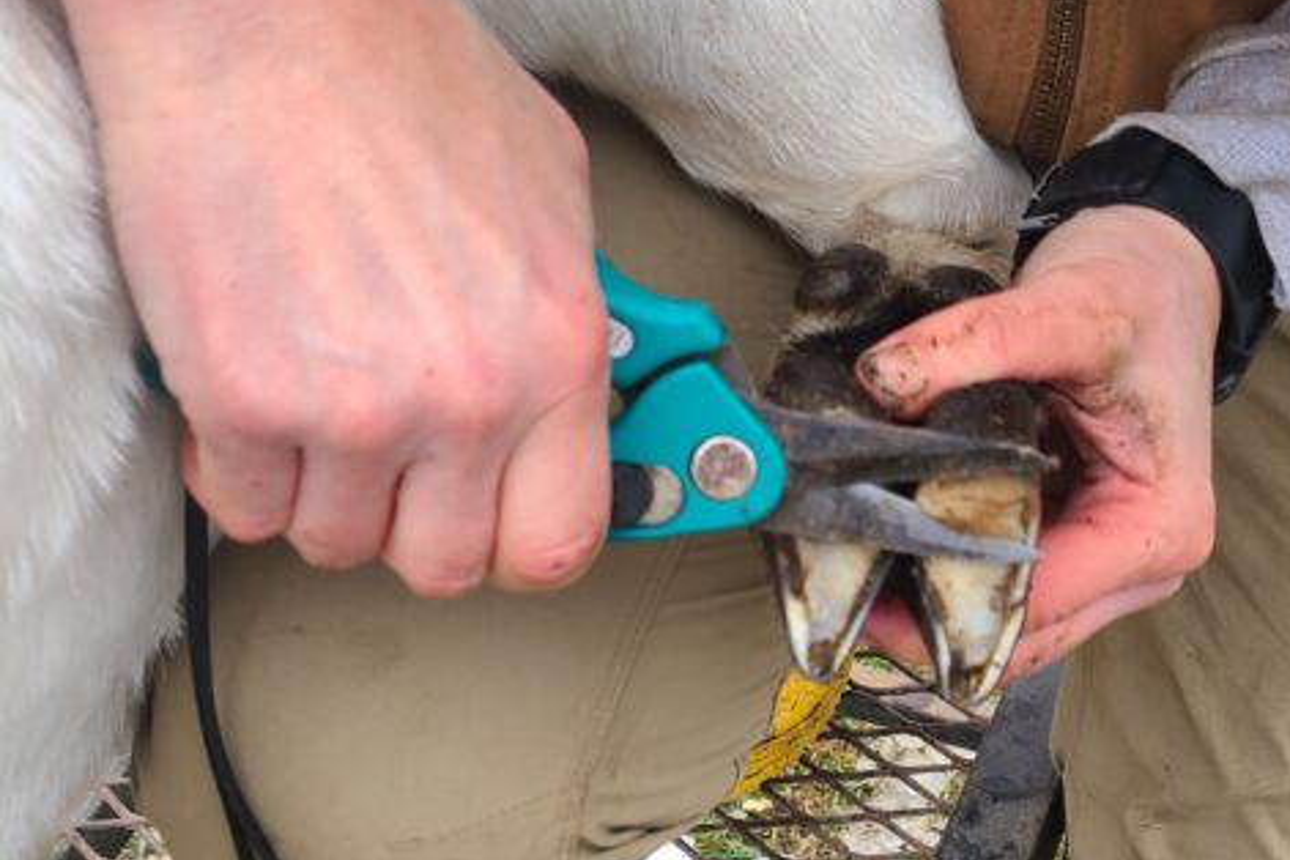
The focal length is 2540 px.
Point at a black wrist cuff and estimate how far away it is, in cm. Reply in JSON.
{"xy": [1184, 201], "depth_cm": 67.6}
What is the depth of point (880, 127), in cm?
69.0
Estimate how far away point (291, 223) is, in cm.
52.7
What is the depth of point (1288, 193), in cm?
68.6
